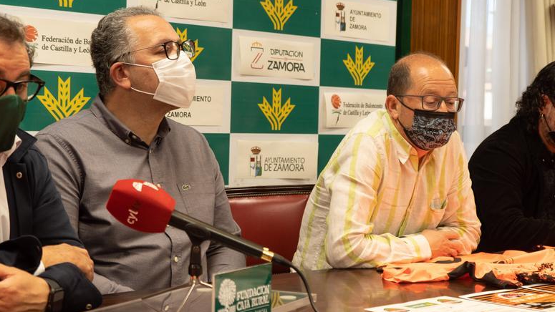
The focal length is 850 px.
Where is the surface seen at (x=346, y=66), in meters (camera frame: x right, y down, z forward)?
(0.38, -0.49, 4.66)

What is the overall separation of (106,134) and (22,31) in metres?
0.56

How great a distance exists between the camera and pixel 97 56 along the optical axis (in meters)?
2.50

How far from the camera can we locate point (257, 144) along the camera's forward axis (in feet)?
14.1

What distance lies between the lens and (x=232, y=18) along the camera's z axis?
4.16 metres

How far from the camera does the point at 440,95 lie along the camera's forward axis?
2.68m

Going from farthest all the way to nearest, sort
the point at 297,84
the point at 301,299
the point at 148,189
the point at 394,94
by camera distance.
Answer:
the point at 297,84 → the point at 394,94 → the point at 301,299 → the point at 148,189

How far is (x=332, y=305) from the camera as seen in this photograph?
66.5 inches

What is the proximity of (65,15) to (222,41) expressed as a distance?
867mm

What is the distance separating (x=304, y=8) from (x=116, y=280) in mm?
2539

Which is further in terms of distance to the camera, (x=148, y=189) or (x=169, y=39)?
(x=169, y=39)

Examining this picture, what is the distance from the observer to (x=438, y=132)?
2.65 m

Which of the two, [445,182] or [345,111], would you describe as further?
[345,111]

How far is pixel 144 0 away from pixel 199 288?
2477 mm

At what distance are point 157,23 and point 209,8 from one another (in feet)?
5.32

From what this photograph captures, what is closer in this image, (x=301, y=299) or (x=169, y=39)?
(x=301, y=299)

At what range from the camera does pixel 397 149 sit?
2684 mm

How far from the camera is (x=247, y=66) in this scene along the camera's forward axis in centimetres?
423

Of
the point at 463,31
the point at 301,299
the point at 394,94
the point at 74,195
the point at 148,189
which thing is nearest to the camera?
the point at 148,189

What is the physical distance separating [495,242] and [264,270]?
5.50 ft

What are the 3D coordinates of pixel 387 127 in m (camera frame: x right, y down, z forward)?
(0.35, -0.09, 2.71)

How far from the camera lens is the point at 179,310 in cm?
144

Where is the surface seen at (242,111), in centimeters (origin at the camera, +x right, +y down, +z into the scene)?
(-18, -22, 422)
